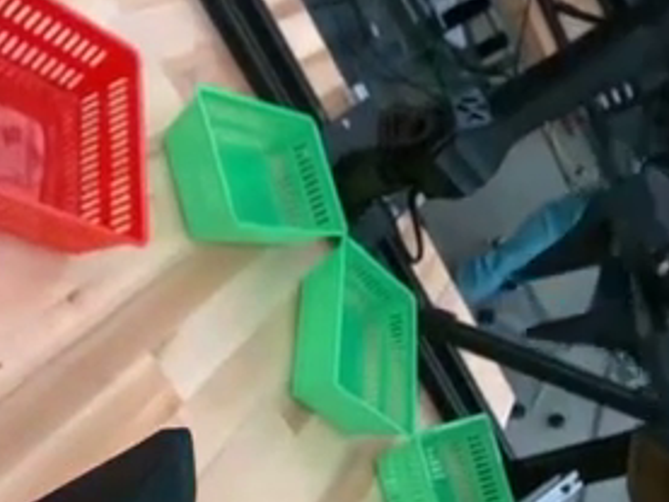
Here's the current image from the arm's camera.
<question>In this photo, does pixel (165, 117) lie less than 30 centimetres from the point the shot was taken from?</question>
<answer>No</answer>
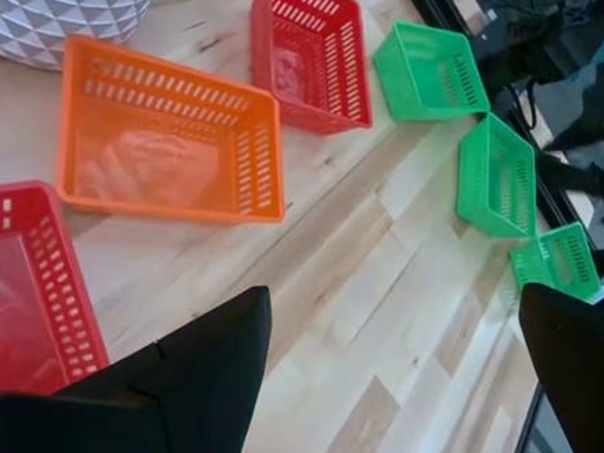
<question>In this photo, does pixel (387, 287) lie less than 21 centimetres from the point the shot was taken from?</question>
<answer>No</answer>
